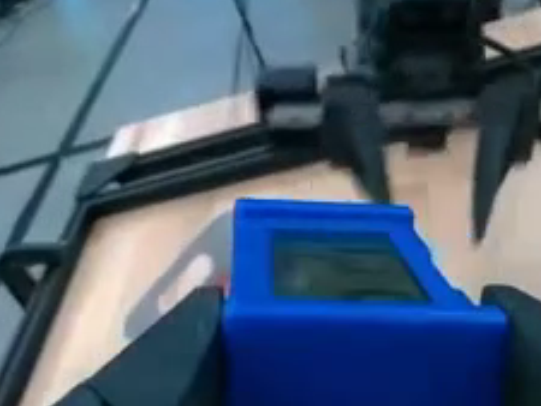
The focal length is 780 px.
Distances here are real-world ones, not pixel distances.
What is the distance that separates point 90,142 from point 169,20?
99.3 centimetres

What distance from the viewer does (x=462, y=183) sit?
65.0 centimetres

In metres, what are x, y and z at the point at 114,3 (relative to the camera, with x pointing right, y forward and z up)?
(-0.855, 4.240, 1.094)

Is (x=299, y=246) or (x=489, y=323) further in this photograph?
(x=299, y=246)

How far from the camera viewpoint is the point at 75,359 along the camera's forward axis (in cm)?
65.8

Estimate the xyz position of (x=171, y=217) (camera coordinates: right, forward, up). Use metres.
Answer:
(-0.097, 0.771, -0.014)

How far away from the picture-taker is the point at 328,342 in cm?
9.4

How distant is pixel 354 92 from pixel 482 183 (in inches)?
3.10

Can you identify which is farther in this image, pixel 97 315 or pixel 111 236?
pixel 111 236

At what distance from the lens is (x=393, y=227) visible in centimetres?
13.4

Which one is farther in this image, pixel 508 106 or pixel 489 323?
pixel 508 106

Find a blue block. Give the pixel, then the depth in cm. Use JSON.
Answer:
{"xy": [364, 323], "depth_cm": 9.4}

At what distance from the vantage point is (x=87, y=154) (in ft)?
9.693

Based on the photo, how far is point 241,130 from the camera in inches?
32.26

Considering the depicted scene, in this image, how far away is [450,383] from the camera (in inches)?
3.78

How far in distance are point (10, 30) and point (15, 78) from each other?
83.5 cm

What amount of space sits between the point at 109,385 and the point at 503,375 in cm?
4.8

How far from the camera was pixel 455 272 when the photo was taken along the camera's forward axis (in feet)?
1.888
